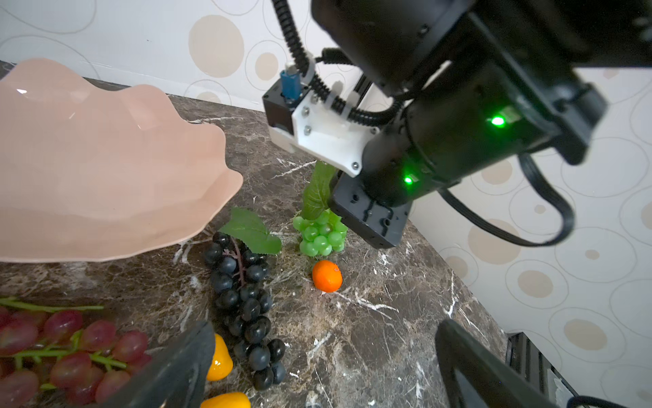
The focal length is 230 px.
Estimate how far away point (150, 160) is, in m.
0.296
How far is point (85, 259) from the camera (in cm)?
16.2
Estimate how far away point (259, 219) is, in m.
0.316
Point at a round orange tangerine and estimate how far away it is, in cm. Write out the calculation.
Location: (327, 275)
Endpoints: (312, 276), (342, 276)
Size in the image = 342 - 312 = 30 px
Real size ≈ 4.1 cm
Depth = focal length × real size / size in the image = 230 × 4.1 / 30 = 31.4 cm
